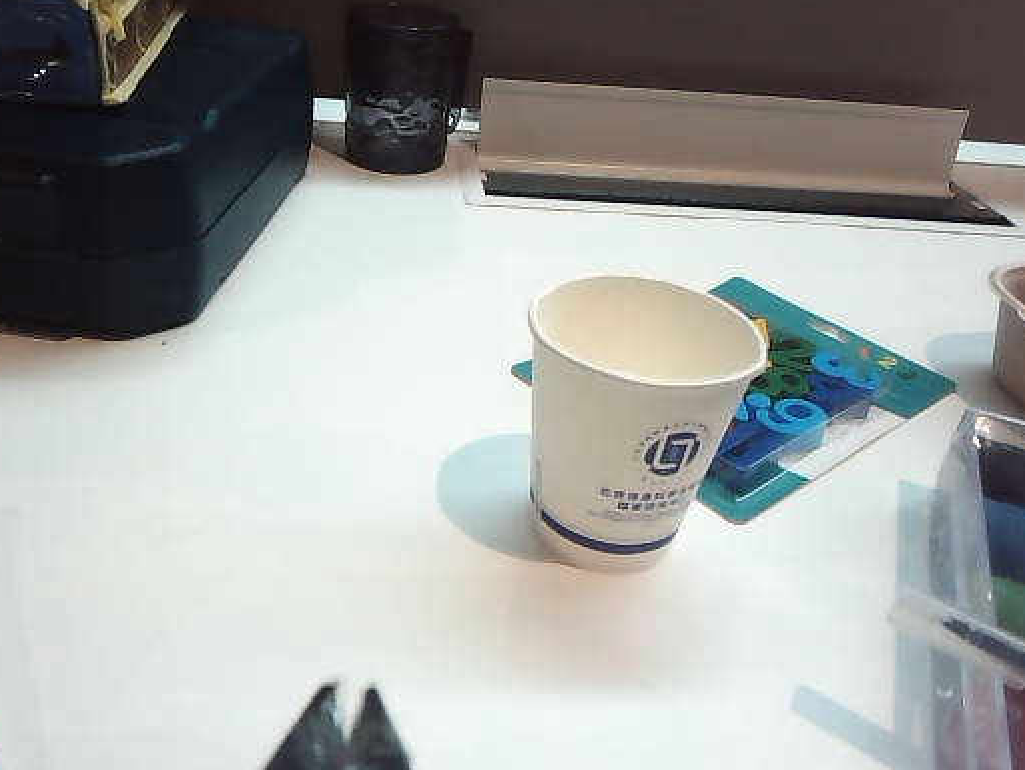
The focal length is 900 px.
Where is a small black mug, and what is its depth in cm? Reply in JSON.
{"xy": [403, 86], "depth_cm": 61.0}
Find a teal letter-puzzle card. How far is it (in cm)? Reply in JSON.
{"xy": [816, 401], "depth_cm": 40.1}
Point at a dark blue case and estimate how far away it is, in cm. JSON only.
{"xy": [38, 182], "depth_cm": 37.9}
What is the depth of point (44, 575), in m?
0.30
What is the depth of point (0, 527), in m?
0.31
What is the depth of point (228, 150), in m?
0.45
